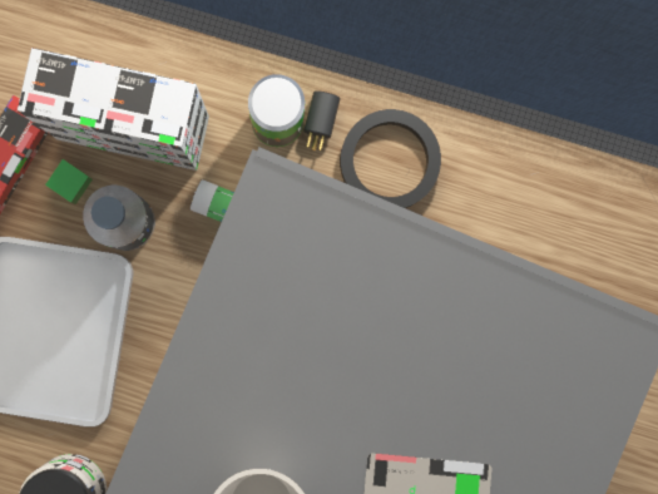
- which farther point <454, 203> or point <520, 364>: Point <454, 203>.
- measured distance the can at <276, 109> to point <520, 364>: 1.3 ft.
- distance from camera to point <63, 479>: 4.0 ft.
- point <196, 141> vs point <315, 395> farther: Point <196, 141>.
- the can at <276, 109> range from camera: 3.9 ft.
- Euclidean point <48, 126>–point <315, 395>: 1.5 ft.
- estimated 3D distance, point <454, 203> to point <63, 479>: 1.6 ft.
